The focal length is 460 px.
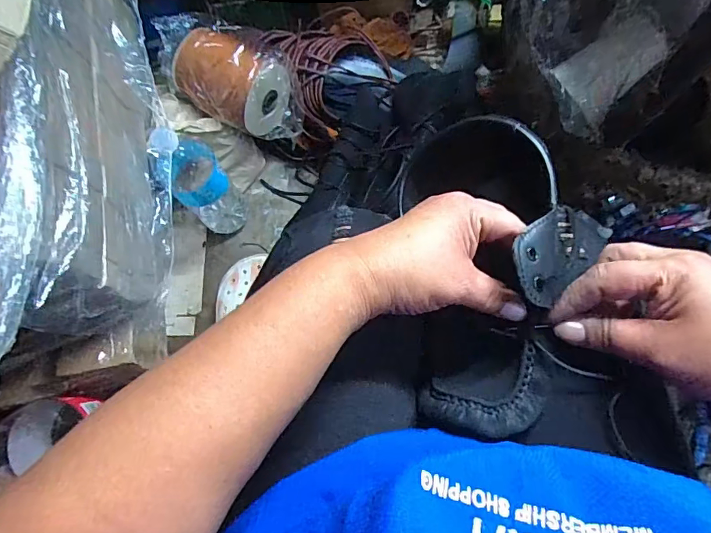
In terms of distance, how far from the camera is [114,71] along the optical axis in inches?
20.94

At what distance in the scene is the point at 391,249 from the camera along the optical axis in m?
0.254

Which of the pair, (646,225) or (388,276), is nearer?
(388,276)

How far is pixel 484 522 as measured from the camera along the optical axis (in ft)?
0.555

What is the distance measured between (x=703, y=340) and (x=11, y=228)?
1.444 feet

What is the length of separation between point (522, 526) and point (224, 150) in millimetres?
668

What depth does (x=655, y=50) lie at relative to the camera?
0.423 m

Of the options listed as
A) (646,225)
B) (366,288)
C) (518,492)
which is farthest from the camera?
(646,225)

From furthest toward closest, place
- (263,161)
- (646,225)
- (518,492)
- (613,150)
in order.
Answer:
1. (263,161)
2. (646,225)
3. (613,150)
4. (518,492)

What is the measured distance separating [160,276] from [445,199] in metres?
0.392

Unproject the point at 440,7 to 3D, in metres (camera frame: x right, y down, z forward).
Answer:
(0.151, -0.462, 0.828)

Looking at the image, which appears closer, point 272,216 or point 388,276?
point 388,276

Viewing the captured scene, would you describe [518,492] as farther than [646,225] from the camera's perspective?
No

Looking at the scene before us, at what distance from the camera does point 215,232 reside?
2.506ft

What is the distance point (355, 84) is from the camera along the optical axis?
0.750 metres

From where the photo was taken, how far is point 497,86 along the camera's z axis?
0.686 metres

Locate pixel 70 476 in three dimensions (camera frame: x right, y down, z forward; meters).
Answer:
(-0.112, 0.082, 0.182)

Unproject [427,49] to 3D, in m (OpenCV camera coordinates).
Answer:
(0.132, -0.393, 0.843)

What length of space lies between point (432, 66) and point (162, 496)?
0.833m

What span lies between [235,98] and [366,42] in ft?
0.849

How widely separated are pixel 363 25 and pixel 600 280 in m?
0.650

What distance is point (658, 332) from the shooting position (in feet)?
0.807

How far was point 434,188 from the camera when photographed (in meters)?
0.730
